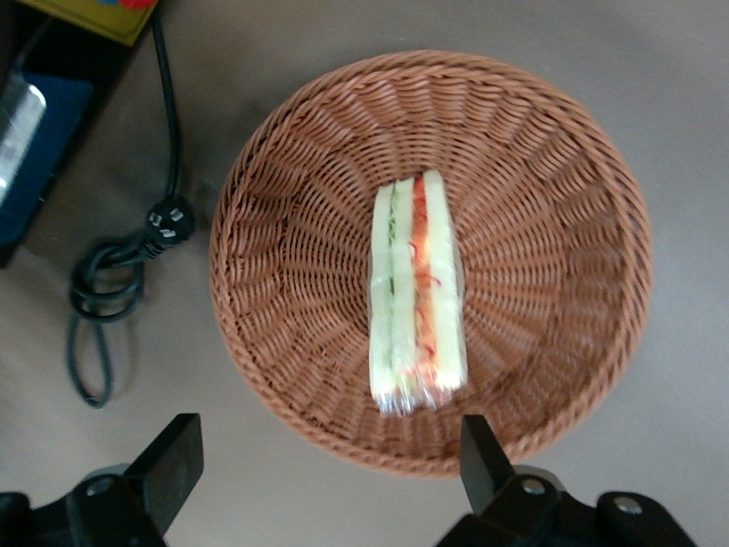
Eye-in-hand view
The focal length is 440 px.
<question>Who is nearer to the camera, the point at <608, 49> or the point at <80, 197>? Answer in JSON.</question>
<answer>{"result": "point at <608, 49>"}</answer>
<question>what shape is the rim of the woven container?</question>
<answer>round</answer>
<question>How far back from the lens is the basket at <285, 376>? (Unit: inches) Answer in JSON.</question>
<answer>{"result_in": 13.5}</answer>
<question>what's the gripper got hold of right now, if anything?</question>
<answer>nothing, jaws are empty</answer>
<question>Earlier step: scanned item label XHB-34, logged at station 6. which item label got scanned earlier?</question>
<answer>XHB-34</answer>
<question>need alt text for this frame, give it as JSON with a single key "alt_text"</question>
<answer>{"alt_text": "Top-down view of a plastic-wrapped sandwich in a round wicker basket, with a coiled black cable to the left and two black gripper fingers at the bottom edge."}</answer>
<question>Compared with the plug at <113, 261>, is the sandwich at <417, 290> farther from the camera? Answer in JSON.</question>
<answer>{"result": false}</answer>
